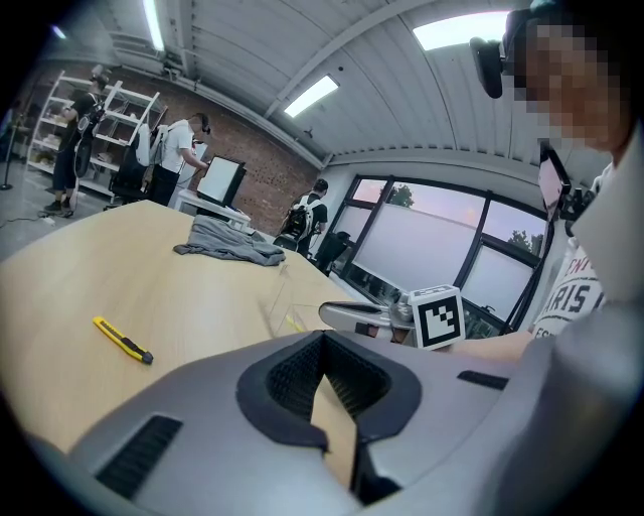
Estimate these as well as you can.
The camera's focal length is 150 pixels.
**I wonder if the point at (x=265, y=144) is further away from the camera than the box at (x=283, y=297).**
Yes

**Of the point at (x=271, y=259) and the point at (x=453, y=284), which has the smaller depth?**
The point at (x=271, y=259) is closer.

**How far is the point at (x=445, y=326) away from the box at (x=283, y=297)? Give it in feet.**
roughly 0.9 ft

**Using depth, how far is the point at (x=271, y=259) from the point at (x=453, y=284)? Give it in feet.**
~7.1 ft

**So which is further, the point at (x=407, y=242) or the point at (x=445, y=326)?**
Probably the point at (x=407, y=242).

